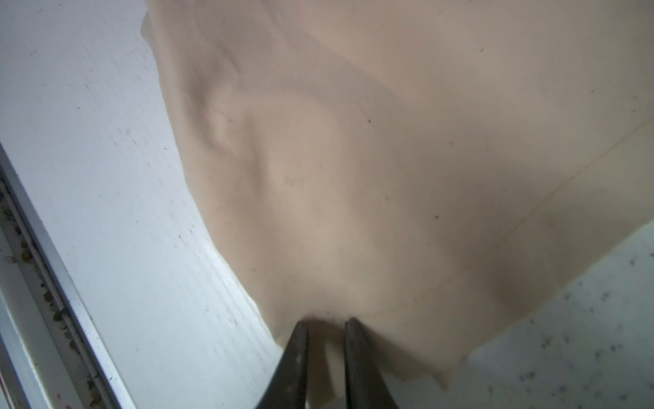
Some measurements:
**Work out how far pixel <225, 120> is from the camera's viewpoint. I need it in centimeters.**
About 11.1cm.

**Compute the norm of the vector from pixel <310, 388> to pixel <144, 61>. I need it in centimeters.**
About 18.5cm.

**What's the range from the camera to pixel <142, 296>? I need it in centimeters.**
About 11.2cm.

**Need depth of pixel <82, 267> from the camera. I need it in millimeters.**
About 119mm.

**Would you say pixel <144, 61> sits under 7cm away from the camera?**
No.

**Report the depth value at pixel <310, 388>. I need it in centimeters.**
About 9.3cm.

